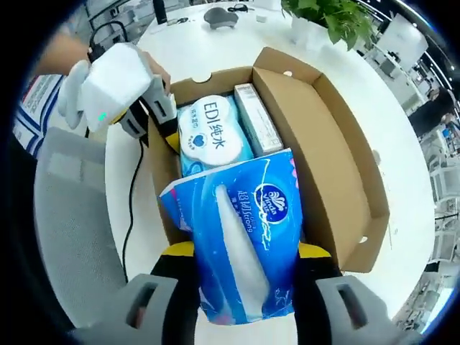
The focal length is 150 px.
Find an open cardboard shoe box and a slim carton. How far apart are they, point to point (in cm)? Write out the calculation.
Open cardboard shoe box: at (345, 165), depth ≈ 18.7 cm
Slim carton: at (259, 118), depth ≈ 18.0 cm
Gap in the image plane ≈ 14.3 cm
Depth gap = 18.7 − 18.0 = 0.7 cm
Straight-line distance = √(gap in the image plane² + depth gap²) = √(14.3² + 0.7²) = 14.3 cm
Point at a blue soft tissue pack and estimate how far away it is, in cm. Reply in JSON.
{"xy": [248, 238], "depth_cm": 7.6}
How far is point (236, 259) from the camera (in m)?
0.073
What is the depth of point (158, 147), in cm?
16.1
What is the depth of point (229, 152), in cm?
16.9
